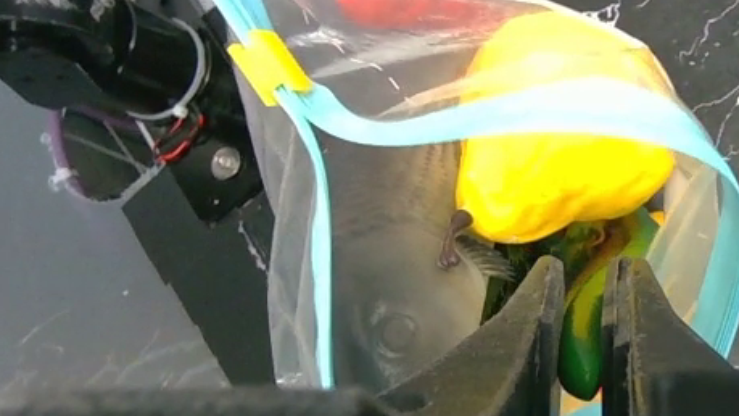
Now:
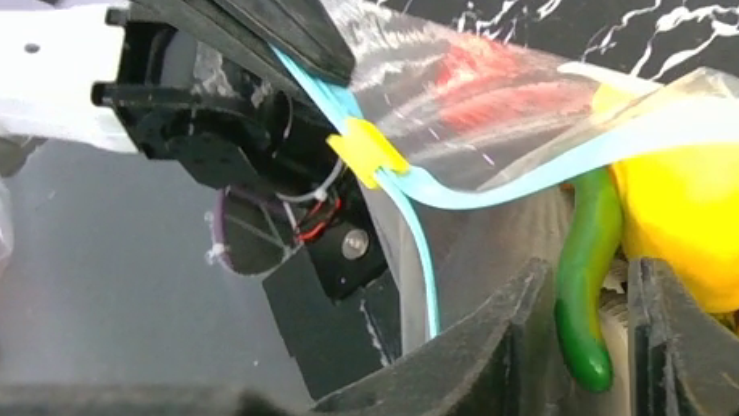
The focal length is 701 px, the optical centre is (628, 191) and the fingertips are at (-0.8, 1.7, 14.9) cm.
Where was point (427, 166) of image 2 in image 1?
[331, 85]
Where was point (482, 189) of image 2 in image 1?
[387, 116]
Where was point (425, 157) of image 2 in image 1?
[331, 73]
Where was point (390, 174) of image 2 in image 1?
[291, 94]
